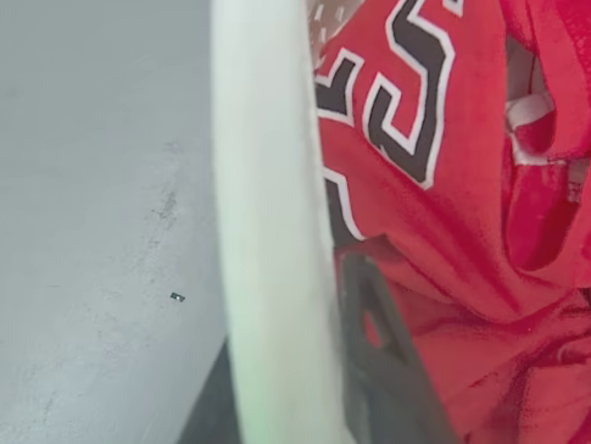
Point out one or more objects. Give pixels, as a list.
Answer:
- smooth white side handle [265,121]

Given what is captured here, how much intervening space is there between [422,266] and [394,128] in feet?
0.155

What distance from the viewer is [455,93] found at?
0.614ft

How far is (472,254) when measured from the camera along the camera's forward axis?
0.197m

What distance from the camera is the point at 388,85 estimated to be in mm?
198

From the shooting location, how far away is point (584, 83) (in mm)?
199

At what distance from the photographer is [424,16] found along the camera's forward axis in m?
0.195

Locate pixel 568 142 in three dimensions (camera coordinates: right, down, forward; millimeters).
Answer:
(93, -27, 198)

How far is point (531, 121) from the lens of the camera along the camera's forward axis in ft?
0.671

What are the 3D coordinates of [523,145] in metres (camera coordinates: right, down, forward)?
(0.079, -0.026, 0.202)

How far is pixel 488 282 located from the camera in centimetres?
20.0

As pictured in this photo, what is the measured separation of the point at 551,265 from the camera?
0.194 meters
